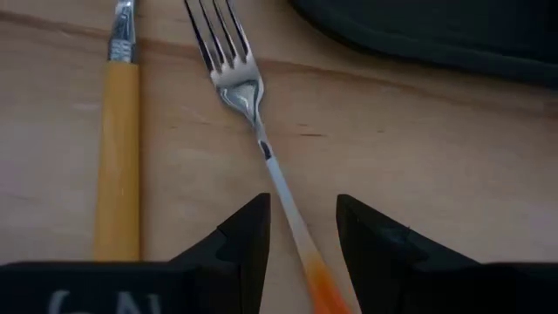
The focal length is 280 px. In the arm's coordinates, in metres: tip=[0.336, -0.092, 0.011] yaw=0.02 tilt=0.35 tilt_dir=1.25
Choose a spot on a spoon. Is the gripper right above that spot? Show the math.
Spoon: pixel (118, 157)
Where the gripper would land: (299, 201)
Offset right in the image ≈ -0.074 m
Offset up in the image ≈ 0.020 m
Image right, in the arm's axes = (cos(yaw), sin(yaw)) = (cos(0.02), sin(0.02)) = (1.000, 0.020)
Image up, in the arm's axes = (-sin(yaw), cos(yaw)) = (-0.020, 1.000)
Move = offset right × image right + offset up × image up = -0.074 × (1.000, 0.020) + 0.020 × (-0.020, 1.000) = (-0.074, 0.019) m
New position = tip + move = (0.336, -0.092) + (-0.074, 0.019) = (0.262, -0.073) m
Length of the move = √((-0.074)² + 0.019²) = 0.076 m
Lined up (within 0.02 m)? 0.076 ≥ 0.02, so no
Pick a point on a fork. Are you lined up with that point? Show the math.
Fork: pixel (240, 83)
Where the gripper would land: (299, 201)
Offset right in the image ≈ -0.026 m
Offset up in the image ≈ 0.053 m
Image right, in the arm's axes = (cos(yaw), sin(yaw)) = (cos(0.02), sin(0.02)) = (1.000, 0.020)
Image up, in the arm's axes = (-sin(yaw), cos(yaw)) = (-0.020, 1.000)
Move = offset right × image right + offset up × image up = -0.026 × (1.000, 0.020) + 0.053 × (-0.020, 1.000) = (-0.027, 0.052) m
New position = tip + move = (0.336, -0.092) + (-0.027, 0.052) = (0.309, -0.040) m
Length of the move = √((-0.027)² + 0.052²) = 0.059 m
Lined up (within 0.02 m)? 0.059 ≥ 0.02, so no
